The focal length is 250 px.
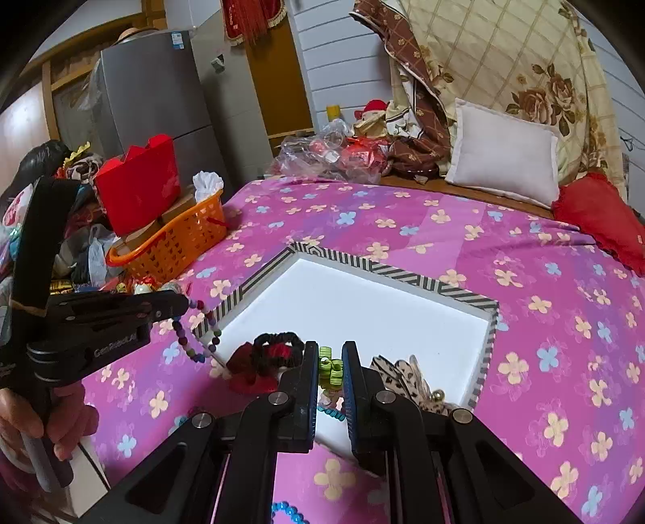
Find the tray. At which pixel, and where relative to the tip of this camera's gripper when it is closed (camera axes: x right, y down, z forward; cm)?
(490,347), offset (16.6, 2.4, 7.6)

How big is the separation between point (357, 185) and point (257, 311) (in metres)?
0.497

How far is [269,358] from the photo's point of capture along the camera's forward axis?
25.6 centimetres

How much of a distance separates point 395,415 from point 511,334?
10.76 inches

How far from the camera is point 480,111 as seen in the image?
591 millimetres

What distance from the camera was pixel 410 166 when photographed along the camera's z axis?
0.711 metres

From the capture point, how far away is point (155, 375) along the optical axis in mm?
294

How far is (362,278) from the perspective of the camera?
0.362 m

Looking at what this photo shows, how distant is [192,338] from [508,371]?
0.431 meters

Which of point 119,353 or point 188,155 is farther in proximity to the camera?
point 188,155

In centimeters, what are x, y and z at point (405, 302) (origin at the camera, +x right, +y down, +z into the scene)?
(10.6, 2.1, 31.4)

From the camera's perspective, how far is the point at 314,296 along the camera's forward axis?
0.357 m

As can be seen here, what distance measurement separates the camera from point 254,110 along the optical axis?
114.4 centimetres

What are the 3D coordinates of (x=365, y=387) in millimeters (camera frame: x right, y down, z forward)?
(15, 37, 85)

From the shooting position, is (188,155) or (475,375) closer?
(475,375)

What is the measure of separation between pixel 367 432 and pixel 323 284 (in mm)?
309

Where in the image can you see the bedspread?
(544, 282)

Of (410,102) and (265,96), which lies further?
(265,96)

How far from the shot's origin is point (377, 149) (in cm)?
76.7

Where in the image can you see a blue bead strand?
[288, 510]
